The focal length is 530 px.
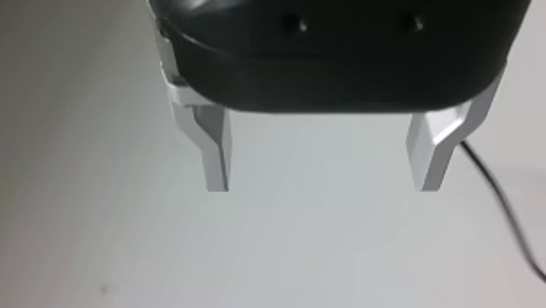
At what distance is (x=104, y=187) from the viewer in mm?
1368

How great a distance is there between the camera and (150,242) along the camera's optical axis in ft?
3.99

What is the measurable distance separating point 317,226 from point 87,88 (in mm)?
919

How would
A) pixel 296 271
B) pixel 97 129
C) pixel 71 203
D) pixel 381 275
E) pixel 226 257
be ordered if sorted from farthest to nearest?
pixel 97 129 > pixel 71 203 > pixel 226 257 > pixel 296 271 > pixel 381 275

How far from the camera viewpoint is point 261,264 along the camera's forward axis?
3.535ft

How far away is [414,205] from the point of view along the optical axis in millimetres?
1021

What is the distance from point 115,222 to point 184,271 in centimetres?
25.6

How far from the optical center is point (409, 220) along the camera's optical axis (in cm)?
100.7

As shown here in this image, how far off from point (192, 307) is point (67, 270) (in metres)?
0.37

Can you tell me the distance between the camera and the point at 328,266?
102.0 cm

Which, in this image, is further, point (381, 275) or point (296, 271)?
point (296, 271)

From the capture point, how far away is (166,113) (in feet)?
4.72

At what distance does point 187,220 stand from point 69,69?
798 millimetres

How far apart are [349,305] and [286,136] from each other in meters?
0.43

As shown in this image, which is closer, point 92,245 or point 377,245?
point 377,245

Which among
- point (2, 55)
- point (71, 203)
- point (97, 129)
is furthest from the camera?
point (2, 55)

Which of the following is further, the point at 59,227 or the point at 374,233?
the point at 59,227

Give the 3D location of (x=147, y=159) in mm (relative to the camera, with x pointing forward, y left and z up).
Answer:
(1369, 321, -14)

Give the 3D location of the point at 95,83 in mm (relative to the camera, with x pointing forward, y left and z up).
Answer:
(1626, 533, 212)

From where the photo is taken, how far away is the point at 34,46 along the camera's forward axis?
1875 mm

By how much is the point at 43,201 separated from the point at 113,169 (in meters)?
0.21

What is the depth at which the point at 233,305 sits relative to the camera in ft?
3.46

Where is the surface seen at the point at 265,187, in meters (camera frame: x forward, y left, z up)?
(1.181, 0.018, -0.074)
